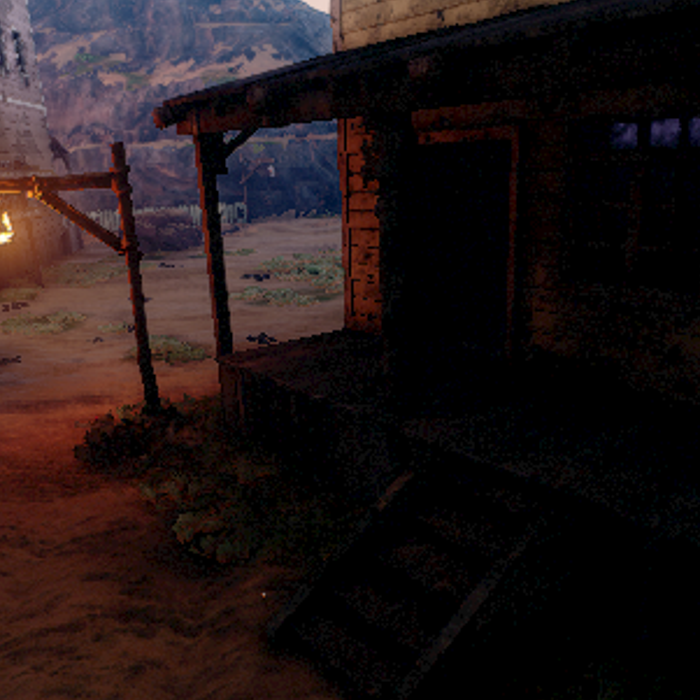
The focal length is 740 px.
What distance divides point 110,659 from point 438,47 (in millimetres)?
4453

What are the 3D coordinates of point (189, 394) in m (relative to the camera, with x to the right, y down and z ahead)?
(-2.34, 0.68, 10.75)

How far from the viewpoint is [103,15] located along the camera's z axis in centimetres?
5405

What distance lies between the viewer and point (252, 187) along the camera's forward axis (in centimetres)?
3690

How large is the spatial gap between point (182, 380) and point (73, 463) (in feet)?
10.8

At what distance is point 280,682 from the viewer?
4.57m

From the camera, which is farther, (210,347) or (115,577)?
(210,347)

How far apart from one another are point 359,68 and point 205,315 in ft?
37.5

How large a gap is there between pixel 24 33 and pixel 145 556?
2389 cm

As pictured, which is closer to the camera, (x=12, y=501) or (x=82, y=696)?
(x=82, y=696)

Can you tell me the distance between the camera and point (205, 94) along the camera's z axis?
7.07m

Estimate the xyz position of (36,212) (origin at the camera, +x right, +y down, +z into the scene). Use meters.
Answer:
(-8.15, -3.46, 19.58)

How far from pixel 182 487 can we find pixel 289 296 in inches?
401

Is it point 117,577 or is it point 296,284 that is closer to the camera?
point 117,577

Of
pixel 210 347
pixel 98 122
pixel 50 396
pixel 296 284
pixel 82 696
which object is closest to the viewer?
pixel 82 696

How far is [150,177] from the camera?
120 ft

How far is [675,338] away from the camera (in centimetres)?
622

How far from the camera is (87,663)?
480 cm

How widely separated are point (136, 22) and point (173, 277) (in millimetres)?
39283

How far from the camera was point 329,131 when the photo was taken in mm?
41865

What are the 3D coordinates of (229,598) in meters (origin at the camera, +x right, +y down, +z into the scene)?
(-0.93, 1.92, 5.52)

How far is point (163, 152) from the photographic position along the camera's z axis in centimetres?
3731

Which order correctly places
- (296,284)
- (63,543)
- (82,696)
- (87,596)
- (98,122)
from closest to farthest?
(82,696) < (87,596) < (63,543) < (296,284) < (98,122)
